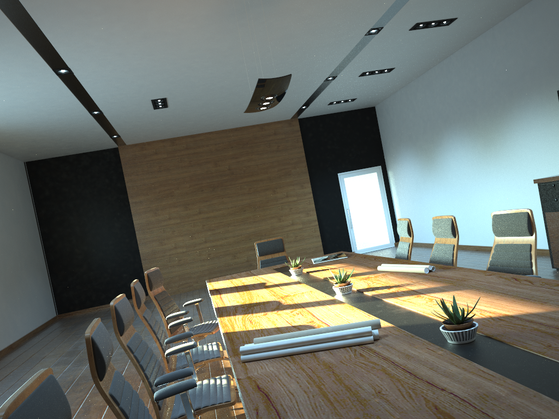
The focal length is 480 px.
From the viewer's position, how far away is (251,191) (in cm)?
1198

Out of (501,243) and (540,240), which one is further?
(540,240)

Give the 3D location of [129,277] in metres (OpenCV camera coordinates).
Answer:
(-3.58, 1.09, 11.55)

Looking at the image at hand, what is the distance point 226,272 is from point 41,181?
477 centimetres

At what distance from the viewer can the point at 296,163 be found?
12.2 metres

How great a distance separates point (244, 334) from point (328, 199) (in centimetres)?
991

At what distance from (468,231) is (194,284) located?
632cm

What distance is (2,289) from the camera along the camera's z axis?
8503 millimetres

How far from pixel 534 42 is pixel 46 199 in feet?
33.5

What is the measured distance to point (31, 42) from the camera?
5.15 metres

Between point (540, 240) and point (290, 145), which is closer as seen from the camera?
point (540, 240)

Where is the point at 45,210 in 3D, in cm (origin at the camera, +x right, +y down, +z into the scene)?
(-543, -50, 1120)

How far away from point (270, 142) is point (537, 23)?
6.55m

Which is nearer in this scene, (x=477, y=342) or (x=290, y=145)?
(x=477, y=342)

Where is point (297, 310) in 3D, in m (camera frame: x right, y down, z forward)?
(0.12, 0.51, 3.10)

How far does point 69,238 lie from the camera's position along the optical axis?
1130 cm

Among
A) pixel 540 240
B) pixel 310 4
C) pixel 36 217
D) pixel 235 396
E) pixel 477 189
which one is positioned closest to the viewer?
pixel 235 396

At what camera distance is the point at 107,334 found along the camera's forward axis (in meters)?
2.20

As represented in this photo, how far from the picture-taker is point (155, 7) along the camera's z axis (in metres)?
4.88

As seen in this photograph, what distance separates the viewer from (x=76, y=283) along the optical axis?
11335mm

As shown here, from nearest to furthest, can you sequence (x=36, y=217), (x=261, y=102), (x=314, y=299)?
1. (x=314, y=299)
2. (x=261, y=102)
3. (x=36, y=217)

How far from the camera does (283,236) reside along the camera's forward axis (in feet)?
39.8

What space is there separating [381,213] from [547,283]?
10264mm
